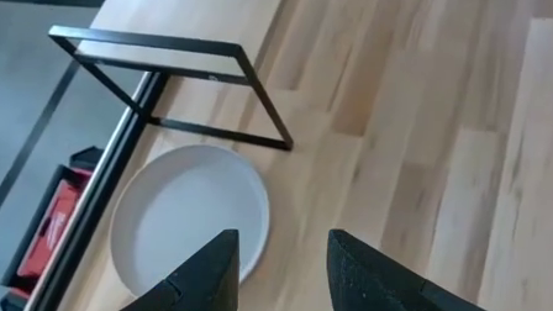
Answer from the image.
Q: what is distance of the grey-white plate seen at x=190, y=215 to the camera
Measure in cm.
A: 44
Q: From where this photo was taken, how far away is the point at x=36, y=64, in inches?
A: 82
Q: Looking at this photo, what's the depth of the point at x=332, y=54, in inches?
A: 20
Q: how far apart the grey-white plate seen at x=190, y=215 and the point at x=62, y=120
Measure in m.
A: 1.69
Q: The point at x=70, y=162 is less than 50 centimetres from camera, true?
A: no
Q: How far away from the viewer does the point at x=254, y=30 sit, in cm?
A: 34
